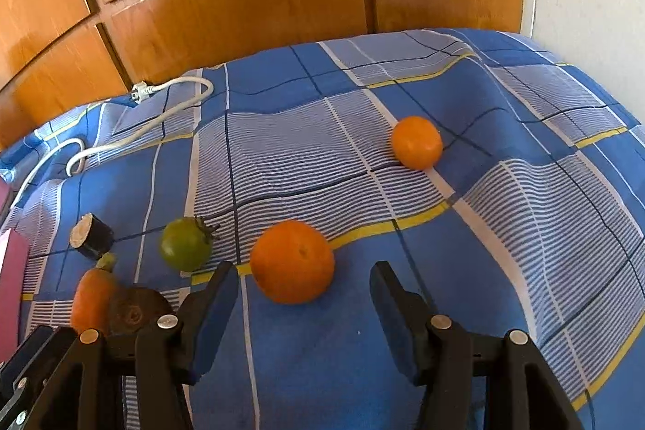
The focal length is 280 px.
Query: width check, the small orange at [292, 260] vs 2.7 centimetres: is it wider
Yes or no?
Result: yes
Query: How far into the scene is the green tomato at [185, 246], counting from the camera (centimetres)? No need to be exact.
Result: It's about 15 centimetres away.
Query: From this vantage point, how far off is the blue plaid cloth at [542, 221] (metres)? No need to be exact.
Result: Close to 0.12 metres.
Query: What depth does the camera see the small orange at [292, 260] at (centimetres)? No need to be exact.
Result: Close to 12 centimetres.
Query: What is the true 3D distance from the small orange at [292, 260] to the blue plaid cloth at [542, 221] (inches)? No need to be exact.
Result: About 6 inches apart.
